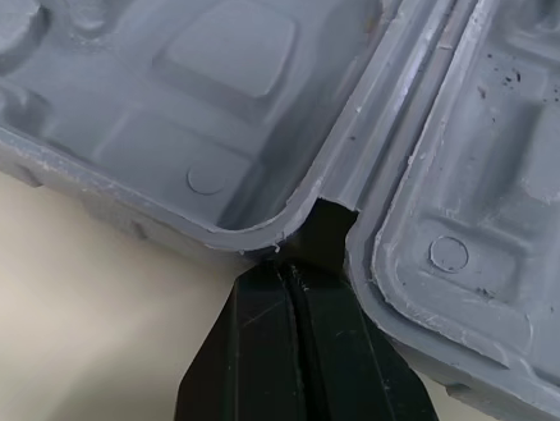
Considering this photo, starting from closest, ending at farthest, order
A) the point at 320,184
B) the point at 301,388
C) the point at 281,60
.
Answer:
the point at 301,388
the point at 320,184
the point at 281,60

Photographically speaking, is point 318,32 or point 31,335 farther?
point 318,32

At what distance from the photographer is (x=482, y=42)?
0.388 feet

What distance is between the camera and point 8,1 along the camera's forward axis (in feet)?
0.37

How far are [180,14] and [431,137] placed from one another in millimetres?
69

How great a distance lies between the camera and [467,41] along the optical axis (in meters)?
0.11

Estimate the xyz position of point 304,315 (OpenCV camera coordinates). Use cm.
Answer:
(0.3, 1.5, 7.1)

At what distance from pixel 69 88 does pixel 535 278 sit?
10.5cm

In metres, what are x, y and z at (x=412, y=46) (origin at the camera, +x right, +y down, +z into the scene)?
(0.027, -0.034, 0.108)

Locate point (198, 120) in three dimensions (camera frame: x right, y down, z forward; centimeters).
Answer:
(-1.8, -2.0, 11.1)

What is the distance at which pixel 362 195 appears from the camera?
3.52 inches

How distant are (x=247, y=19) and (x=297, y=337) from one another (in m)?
0.09

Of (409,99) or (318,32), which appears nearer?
(409,99)

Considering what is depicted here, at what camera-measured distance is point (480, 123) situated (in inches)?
4.44

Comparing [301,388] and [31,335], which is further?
[31,335]

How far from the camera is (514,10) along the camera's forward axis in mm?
122

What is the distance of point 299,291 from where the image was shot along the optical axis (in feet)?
0.25

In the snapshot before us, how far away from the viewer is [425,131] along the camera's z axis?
100 mm

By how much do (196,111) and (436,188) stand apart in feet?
0.18

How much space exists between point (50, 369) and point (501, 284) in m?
0.09

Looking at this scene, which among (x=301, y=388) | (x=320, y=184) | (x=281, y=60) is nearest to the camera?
(x=301, y=388)

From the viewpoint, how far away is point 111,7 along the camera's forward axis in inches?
4.67

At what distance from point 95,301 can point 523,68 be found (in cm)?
11.0
